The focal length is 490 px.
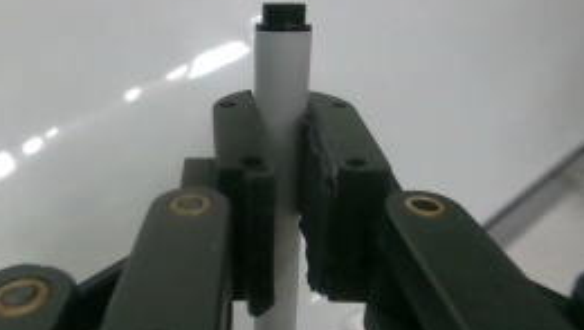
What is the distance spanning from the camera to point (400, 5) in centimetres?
22.1

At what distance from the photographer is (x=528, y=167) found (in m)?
0.248

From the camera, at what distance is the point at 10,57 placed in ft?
0.481

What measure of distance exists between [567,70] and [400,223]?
0.769ft

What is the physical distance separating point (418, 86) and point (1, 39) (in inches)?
6.49

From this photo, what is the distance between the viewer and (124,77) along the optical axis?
163 millimetres

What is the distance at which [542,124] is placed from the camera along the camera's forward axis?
10.01 inches

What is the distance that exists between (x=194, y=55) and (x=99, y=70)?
34 millimetres

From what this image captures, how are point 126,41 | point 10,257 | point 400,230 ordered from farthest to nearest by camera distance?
point 126,41 > point 10,257 > point 400,230

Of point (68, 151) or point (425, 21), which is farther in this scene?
point (425, 21)

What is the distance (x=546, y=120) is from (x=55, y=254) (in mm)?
235

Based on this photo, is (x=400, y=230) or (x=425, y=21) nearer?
(x=400, y=230)

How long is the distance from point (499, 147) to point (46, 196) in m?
0.199

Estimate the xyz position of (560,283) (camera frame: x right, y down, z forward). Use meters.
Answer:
(0.131, 0.059, 0.249)

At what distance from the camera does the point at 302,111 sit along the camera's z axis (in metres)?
0.106

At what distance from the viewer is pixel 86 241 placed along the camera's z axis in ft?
0.501

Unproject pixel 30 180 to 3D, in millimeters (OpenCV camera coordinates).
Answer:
(-82, 5, 146)

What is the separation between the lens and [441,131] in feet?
0.737

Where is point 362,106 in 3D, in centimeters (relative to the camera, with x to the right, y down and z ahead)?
(2.9, -2.4, 20.7)

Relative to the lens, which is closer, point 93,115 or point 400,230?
point 400,230

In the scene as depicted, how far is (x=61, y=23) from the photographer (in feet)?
0.508

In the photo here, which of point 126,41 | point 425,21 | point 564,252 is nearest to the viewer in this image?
point 126,41

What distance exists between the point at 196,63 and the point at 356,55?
70mm
